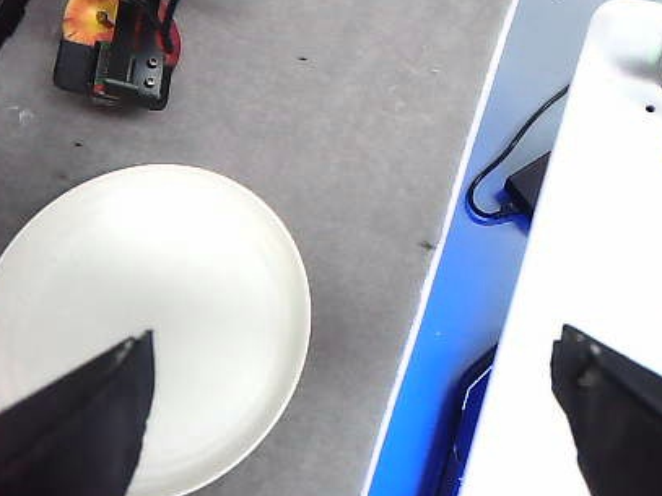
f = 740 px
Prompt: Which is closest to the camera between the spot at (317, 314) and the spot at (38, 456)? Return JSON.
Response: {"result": "spot at (38, 456)"}

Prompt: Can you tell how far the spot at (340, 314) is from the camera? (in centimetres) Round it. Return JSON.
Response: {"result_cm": 46}

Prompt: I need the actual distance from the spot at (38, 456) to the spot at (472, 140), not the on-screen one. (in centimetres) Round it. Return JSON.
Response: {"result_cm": 42}

